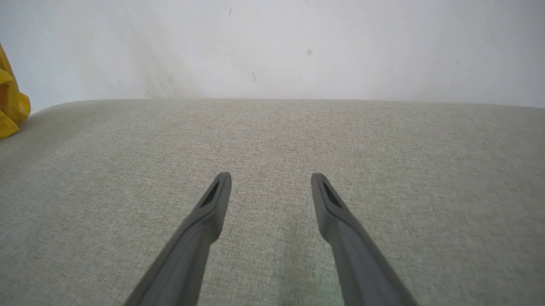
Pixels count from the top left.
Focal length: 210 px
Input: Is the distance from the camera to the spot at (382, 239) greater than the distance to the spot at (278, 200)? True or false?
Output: False
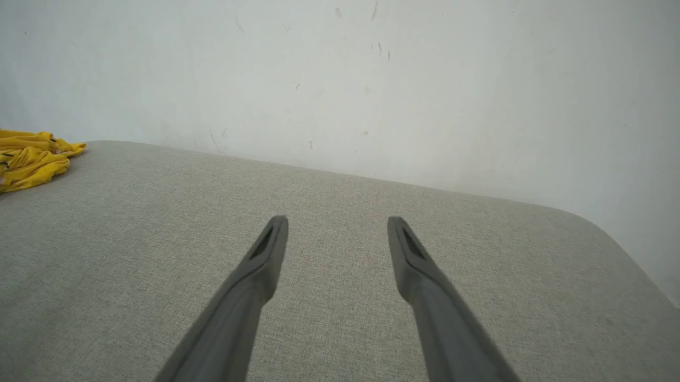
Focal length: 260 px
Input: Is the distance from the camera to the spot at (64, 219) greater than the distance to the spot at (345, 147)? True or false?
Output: False
